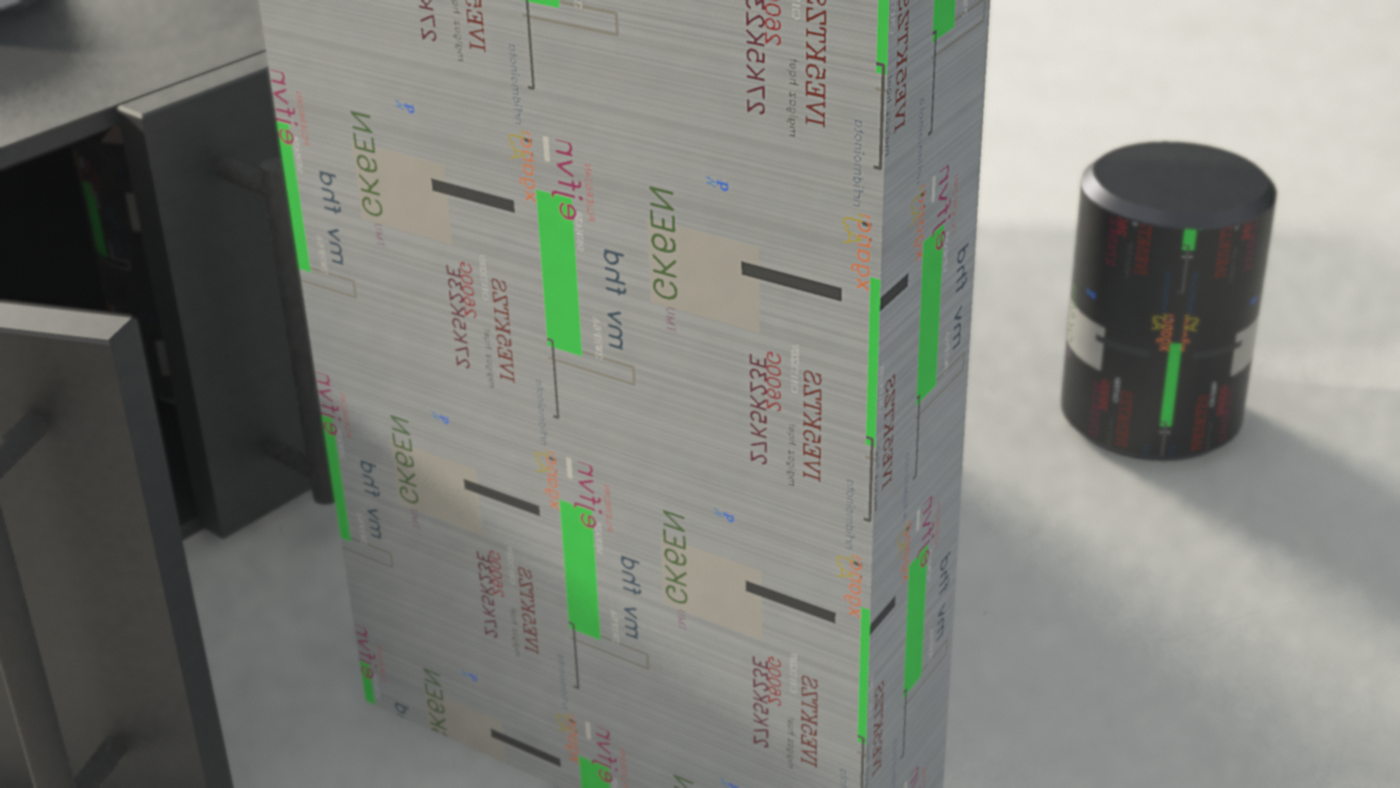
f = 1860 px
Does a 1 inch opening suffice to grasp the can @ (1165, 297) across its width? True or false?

False.

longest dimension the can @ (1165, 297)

Roughly 5.0 inches.

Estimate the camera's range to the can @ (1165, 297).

Roughly 27.6 inches.

